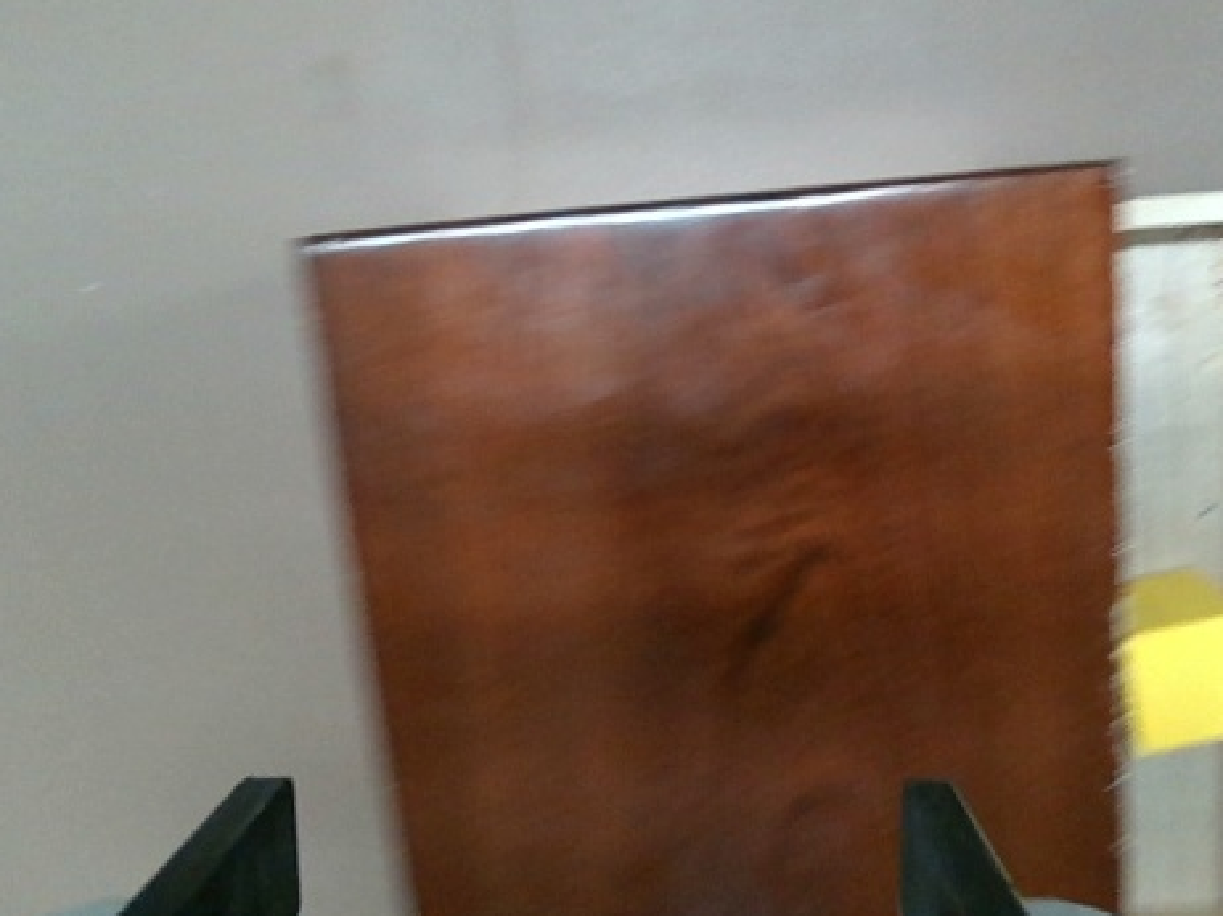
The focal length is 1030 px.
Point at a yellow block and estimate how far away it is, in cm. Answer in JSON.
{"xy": [1192, 663], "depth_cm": 38.2}
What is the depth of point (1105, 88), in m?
0.50
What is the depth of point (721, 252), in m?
0.32
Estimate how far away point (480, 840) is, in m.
0.36
